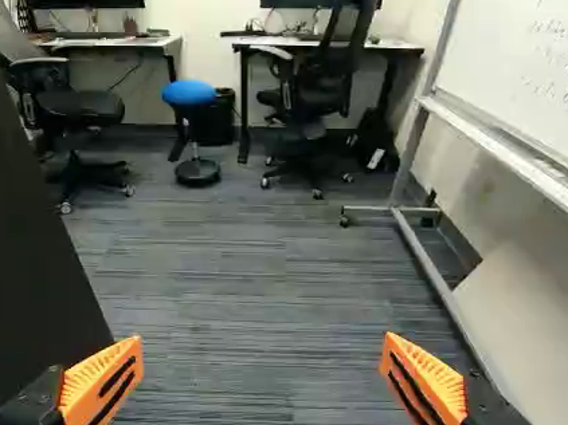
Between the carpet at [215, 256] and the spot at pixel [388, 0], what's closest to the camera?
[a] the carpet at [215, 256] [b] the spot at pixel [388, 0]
a
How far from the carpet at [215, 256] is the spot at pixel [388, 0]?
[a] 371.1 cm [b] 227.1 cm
b
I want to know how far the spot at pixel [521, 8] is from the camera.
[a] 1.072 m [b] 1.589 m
a
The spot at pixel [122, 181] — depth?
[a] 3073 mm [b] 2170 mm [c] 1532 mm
b
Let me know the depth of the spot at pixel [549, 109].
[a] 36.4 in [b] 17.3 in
a
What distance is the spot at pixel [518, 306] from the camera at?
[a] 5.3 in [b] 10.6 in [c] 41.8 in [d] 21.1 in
c
